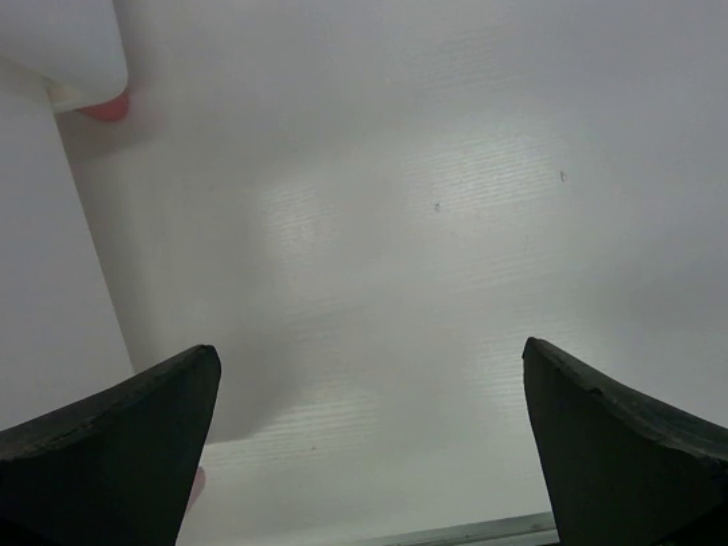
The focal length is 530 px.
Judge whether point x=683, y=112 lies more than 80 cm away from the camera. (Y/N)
N
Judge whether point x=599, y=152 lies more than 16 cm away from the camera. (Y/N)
Y
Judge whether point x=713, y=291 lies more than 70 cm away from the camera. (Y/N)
N
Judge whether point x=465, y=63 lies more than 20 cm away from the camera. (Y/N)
Y
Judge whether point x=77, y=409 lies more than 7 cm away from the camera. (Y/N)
Y
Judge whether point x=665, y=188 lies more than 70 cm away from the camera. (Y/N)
N
